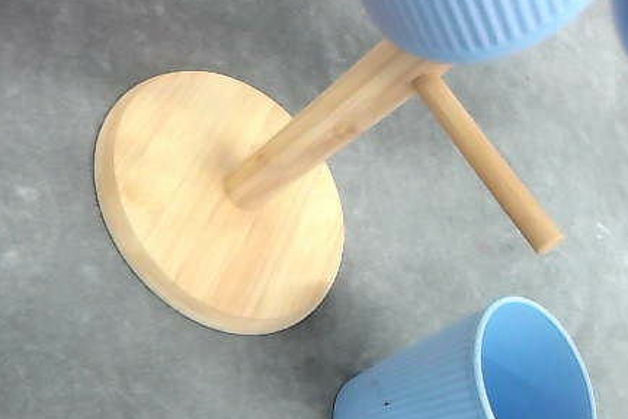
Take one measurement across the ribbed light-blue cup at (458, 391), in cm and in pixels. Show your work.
Actual size ≈ 12.6 cm
Edge pixels: (334, 404), (589, 379)
Apparent size = √((589 - 334)² + (404 - 379)²) = 256 px
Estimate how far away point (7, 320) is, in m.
0.278
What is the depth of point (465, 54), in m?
0.181
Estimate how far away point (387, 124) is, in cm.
47.8
